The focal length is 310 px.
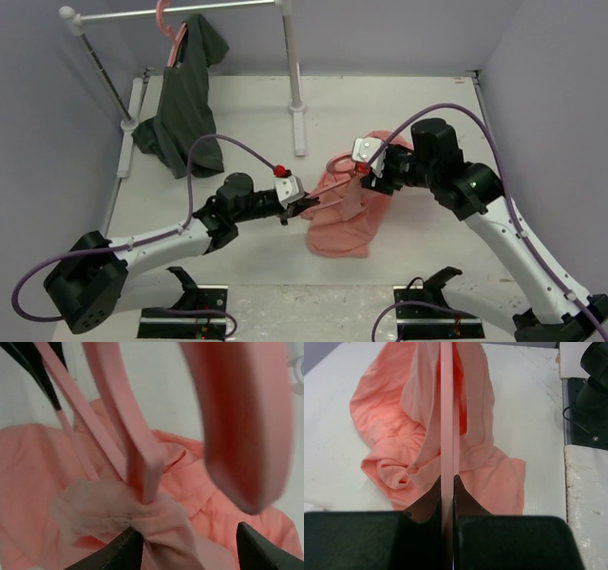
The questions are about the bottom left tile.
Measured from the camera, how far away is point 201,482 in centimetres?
36.5

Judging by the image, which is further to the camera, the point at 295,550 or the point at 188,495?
the point at 295,550

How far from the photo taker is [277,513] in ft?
1.430

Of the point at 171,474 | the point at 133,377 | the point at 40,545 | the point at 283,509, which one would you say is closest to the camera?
the point at 40,545

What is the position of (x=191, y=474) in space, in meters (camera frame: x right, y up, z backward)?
(0.047, -0.022, -0.361)

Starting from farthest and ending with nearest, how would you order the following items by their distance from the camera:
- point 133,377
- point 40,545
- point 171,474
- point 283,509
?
point 283,509 > point 133,377 > point 171,474 > point 40,545

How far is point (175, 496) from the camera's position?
0.363 m

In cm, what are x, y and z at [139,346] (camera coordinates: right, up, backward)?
(-1.6, 14.7, -43.2)

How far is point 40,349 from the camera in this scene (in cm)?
18.5

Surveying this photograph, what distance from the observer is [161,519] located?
0.131m

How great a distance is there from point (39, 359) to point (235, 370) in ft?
0.509

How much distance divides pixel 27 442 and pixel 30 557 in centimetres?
12.1

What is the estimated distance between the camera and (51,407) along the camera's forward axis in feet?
1.270

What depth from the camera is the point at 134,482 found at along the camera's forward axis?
132mm

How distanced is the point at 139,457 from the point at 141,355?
34.1 cm

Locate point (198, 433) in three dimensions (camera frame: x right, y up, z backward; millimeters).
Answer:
(67, 33, -439)

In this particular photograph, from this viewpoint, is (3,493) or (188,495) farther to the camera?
(188,495)

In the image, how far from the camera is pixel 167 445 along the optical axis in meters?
0.374

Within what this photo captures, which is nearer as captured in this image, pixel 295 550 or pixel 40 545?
pixel 40 545

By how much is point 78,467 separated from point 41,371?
0.145 metres

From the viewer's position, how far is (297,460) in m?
0.485

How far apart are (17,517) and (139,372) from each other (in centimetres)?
23.5

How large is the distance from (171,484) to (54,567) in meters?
0.160
